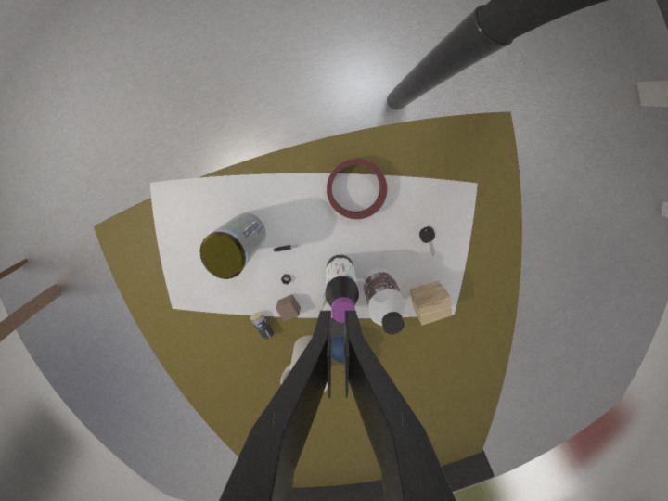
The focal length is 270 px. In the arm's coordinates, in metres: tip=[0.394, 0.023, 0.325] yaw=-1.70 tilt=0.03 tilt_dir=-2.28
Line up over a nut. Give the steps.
Nut: pixel (284, 281)
Going straight down, the gripper lands at: (332, 208)
Offset right in the image ≈ -0.086 m
Offset up in the image ≈ -0.127 m
Image right, in the arm's axes = (cos(yaw), sin(yaw)) = (cos(-1.70), sin(-1.70)) = (-0.129, -0.992)
Image up, in the arm's axes = (-sin(yaw), cos(yaw)) = (0.992, -0.129)
Move = offset right · image right + offset up · image up = -0.086 · (-0.129, -0.992) + (-0.127) · (0.992, -0.129) = (-0.115, 0.102) m
Goal = tip + move = (0.394, 0.023) + (-0.115, 0.102) = (0.279, 0.125) m
Length of the move = √((-0.115)² + 0.102²) = 0.154 m
Lined up already (within 0.02 m)? 0.154 ≥ 0.02, so no
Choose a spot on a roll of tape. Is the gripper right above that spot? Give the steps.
Roll of tape: pixel (369, 209)
Going straight down, the gripper lands at: (332, 208)
Offset right in the image ≈ 0.057 m
Offset up in the image ≈ 0.001 m
Image right, in the arm's axes = (cos(yaw), sin(yaw)) = (cos(-1.70), sin(-1.70)) = (-0.129, -0.992)
Image up, in the arm's axes = (-sin(yaw), cos(yaw)) = (0.992, -0.129)
Move = offset right · image right + offset up · image up = 0.057 · (-0.129, -0.992) + 0.001 · (0.992, -0.129) = (-0.006, -0.057) m
Goal = tip + move = (0.394, 0.023) + (-0.006, -0.057) = (0.388, -0.034) m
Length of the move = √((-0.006)² + (-0.057)²) = 0.057 m
Lined up (within 0.02 m)? 0.057 ≥ 0.02, so no
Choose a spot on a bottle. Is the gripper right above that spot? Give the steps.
Bottle: pixel (340, 286)
Going straight down, the gripper lands at: (332, 208)
Offset right in the image ≈ 0.009 m
Offset up in the image ≈ -0.084 m
Image right, in the arm's axes = (cos(yaw), sin(yaw)) = (cos(-1.70), sin(-1.70)) = (-0.129, -0.992)
Image up, in the arm's axes = (-sin(yaw), cos(yaw)) = (0.992, -0.129)
Move = offset right · image right + offset up · image up = 0.009 · (-0.129, -0.992) + (-0.084) · (0.992, -0.129) = (-0.084, 0.002) m
Goal = tip + move = (0.394, 0.023) + (-0.084, 0.002) = (0.310, 0.025) m
Length of the move = √((-0.084)² + 0.002²) = 0.084 m
Lined up (within 0.02 m)? 0.084 ≥ 0.02, so no
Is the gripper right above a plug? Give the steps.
Plug: pixel (284, 248)
Going straight down, the gripper lands at: (332, 208)
Offset right in the image ≈ -0.081 m
Offset up in the image ≈ -0.064 m
Image right, in the arm's axes = (cos(yaw), sin(yaw)) = (cos(-1.70), sin(-1.70)) = (-0.129, -0.992)
Image up, in the arm's axes = (-sin(yaw), cos(yaw)) = (0.992, -0.129)
Move = offset right · image right + offset up · image up = -0.081 · (-0.129, -0.992) + (-0.064) · (0.992, -0.129) = (-0.053, 0.089) m
Goal = tip + move = (0.394, 0.023) + (-0.053, 0.089) = (0.341, 0.112) m
Length of the move = √((-0.053)² + 0.089²) = 0.104 m
Lined up (within 0.02 m)? 0.104 ≥ 0.02, so no
